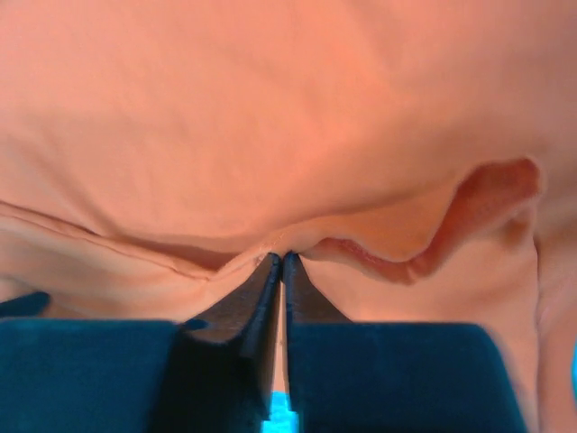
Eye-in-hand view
Euclidean distance to the orange cloth at [270, 117] from fingertips (inches) = 3.1
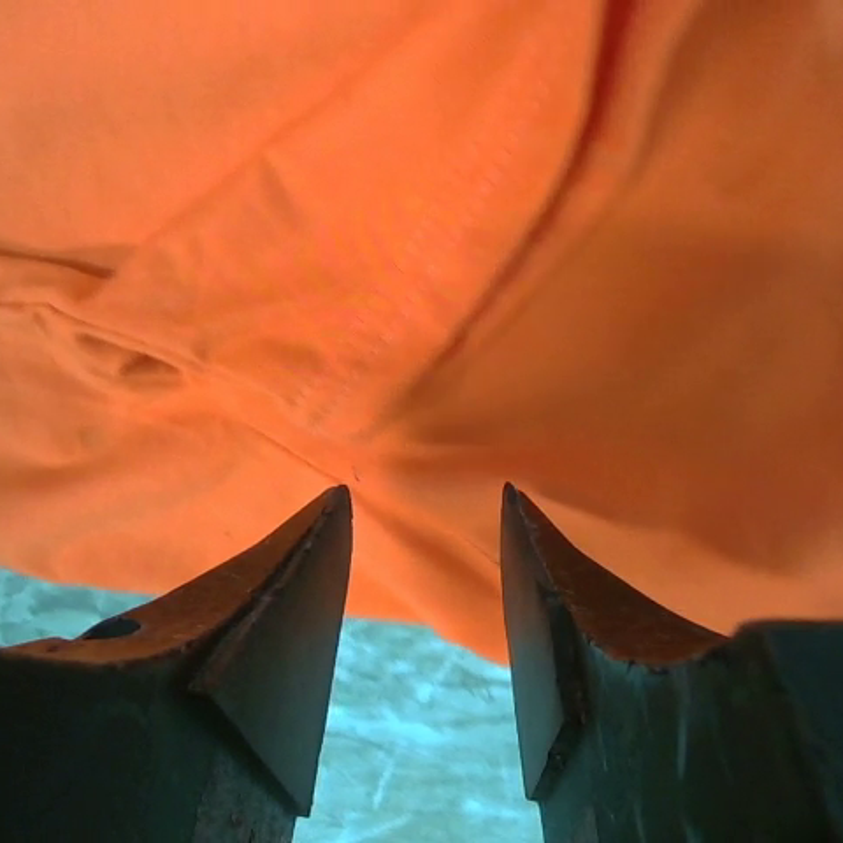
Euclidean distance to the creased orange cloth at [401, 211] from fingertips (inches) = 2.5
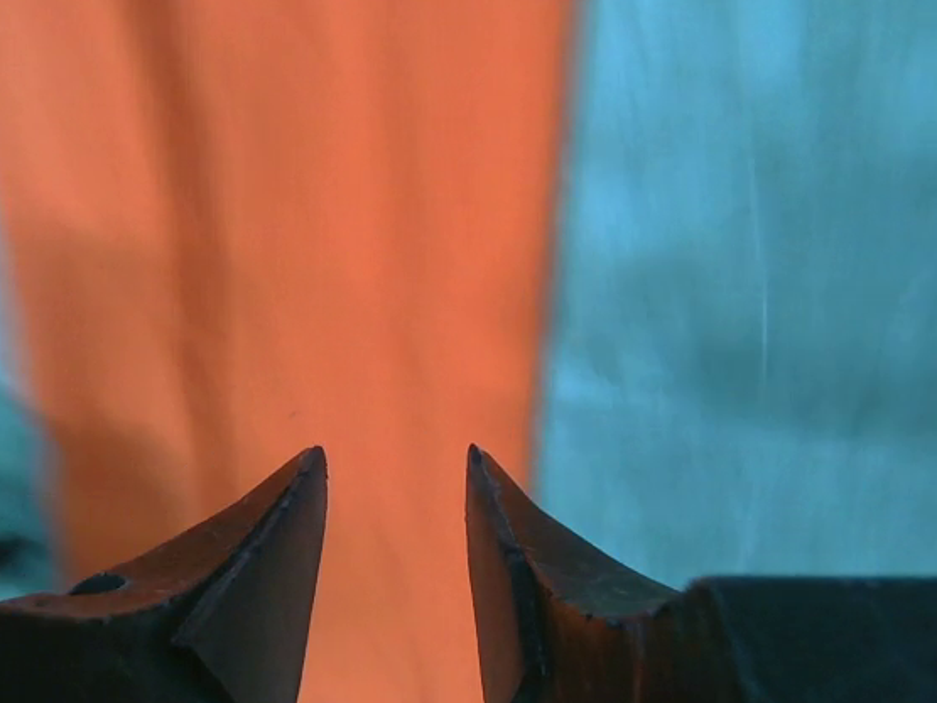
Euclidean distance to the blurred cloth at [287, 235] from fingertips (inches) = 4.0
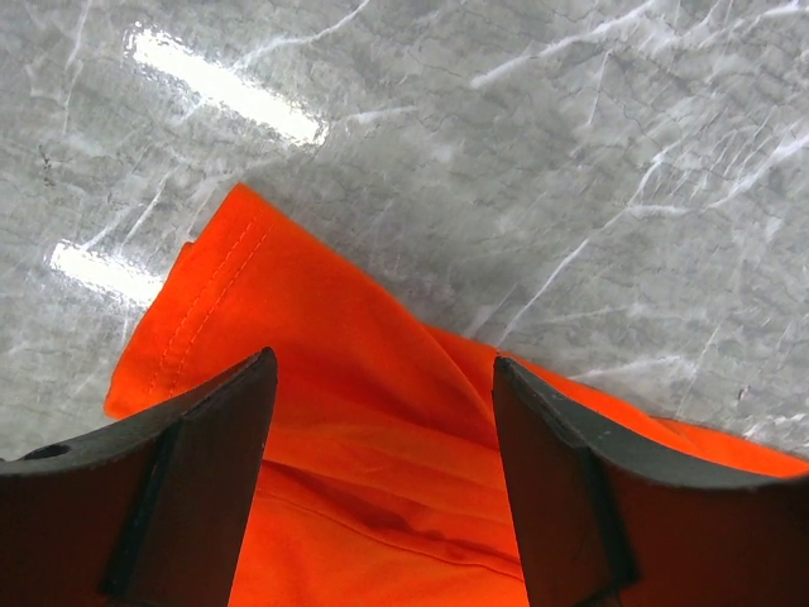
Euclidean distance to the orange cloth at [367, 419] from fingertips (inches) = 1.9
